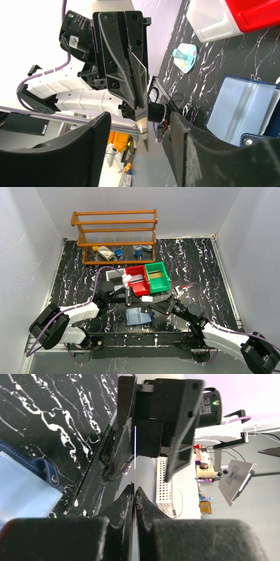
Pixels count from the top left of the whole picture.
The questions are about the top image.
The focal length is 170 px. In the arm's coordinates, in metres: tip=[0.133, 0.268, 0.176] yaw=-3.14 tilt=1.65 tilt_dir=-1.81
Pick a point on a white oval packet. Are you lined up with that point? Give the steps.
White oval packet: at (184, 54)
Spot straight below the gripper: (245, 139)
Gap right in the image: about -0.049 m
Gap up in the image: about 0.365 m
Image right, in the arm's axes = (cos(yaw), sin(yaw)) = (cos(-3.14), sin(-3.14)) = (-1.000, -0.002)
Image up, in the arm's axes = (-sin(yaw), cos(yaw)) = (0.002, -1.000)
Move = gap right * image right + gap up * image up = -0.049 * (-1.000, -0.002) + 0.365 * (0.002, -1.000) = (0.050, -0.365) m
Target = tip + move = (0.133, 0.268) + (0.050, -0.365) = (0.183, -0.097) m
Distance to move = sqrt(0.050^2 + (-0.365)^2) = 0.368 m
Lined up (within 0.02 m)? 0.368 >= 0.02, so no
